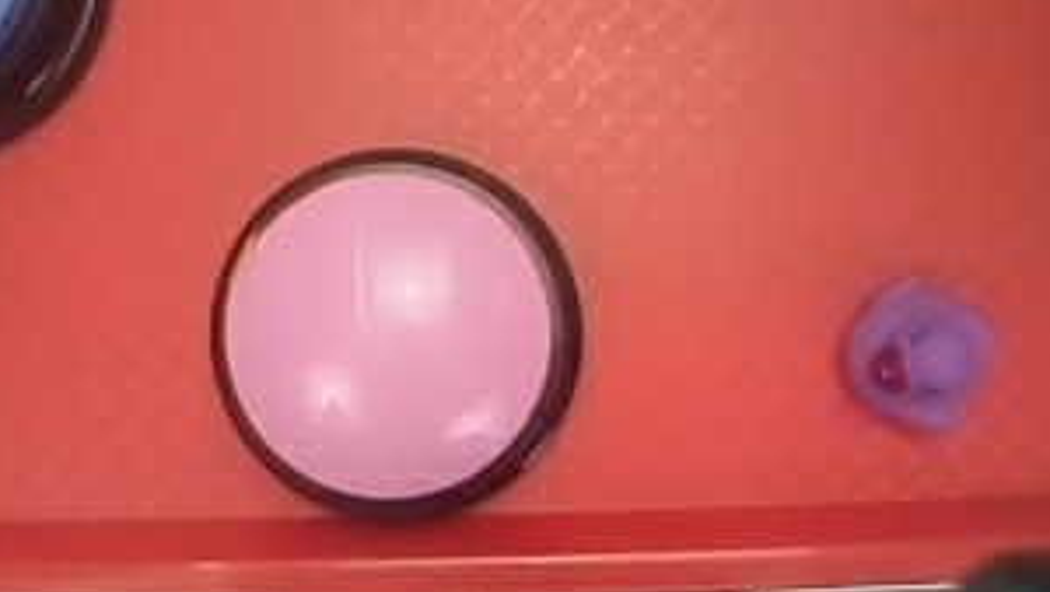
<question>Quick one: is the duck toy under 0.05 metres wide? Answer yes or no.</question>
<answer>Yes</answer>
